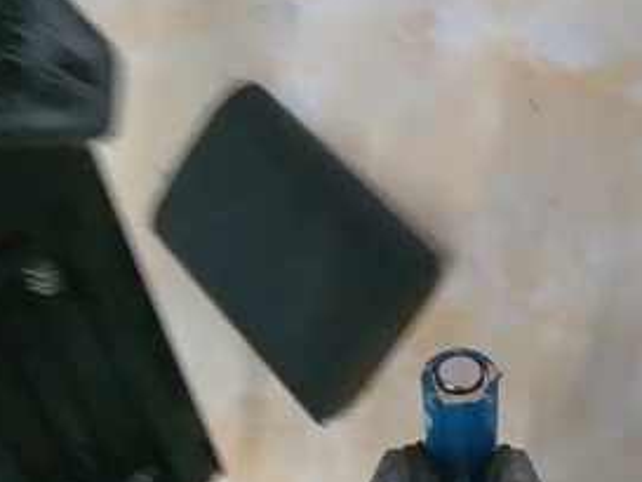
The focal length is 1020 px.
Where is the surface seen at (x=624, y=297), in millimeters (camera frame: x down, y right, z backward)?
(9, 52, -168)

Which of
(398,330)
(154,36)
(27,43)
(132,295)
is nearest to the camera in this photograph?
(27,43)

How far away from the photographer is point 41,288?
156 millimetres

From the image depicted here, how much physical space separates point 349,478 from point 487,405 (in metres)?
0.07

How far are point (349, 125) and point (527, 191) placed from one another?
0.04 m

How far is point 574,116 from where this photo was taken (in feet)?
0.58

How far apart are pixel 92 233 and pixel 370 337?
0.173 feet

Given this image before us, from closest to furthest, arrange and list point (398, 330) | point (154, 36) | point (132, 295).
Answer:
point (132, 295) → point (398, 330) → point (154, 36)

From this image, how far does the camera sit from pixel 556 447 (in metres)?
0.17

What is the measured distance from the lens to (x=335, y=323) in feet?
0.62

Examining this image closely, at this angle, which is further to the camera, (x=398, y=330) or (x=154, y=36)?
(x=154, y=36)

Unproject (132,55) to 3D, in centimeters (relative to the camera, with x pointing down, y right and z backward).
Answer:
(-4.0, -4.0, -23.9)

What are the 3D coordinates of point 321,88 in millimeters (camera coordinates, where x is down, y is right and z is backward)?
(-30, 1, -208)

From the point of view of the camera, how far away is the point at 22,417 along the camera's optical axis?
159 mm

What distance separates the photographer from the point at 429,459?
133 millimetres

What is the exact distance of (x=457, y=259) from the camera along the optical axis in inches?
7.36

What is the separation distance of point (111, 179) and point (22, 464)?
91 millimetres

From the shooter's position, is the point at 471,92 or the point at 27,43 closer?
the point at 27,43

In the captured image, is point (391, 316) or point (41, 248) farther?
point (391, 316)

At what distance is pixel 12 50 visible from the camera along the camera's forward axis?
13.5 centimetres

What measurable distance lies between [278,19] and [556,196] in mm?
73

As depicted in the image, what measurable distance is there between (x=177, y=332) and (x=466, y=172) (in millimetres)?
75

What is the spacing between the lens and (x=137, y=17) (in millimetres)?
238
